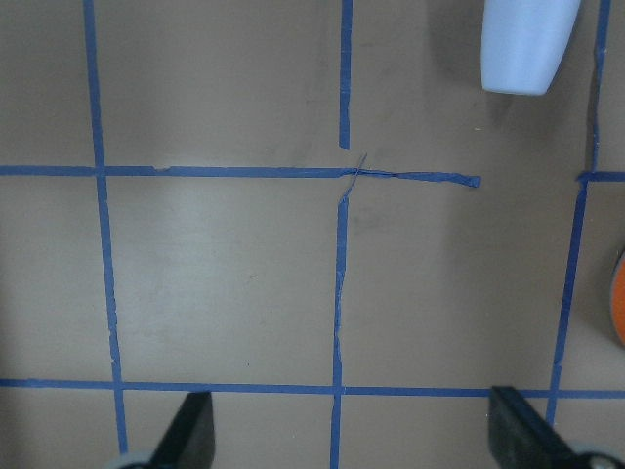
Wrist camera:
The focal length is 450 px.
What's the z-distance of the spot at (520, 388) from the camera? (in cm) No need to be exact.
50 centimeters
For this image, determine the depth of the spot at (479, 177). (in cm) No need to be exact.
45 centimeters
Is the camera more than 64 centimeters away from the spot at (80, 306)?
nope
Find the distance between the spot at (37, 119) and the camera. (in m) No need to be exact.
0.45 meters
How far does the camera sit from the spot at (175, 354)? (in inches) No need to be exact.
20 inches
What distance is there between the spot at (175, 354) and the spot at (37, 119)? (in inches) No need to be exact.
11 inches
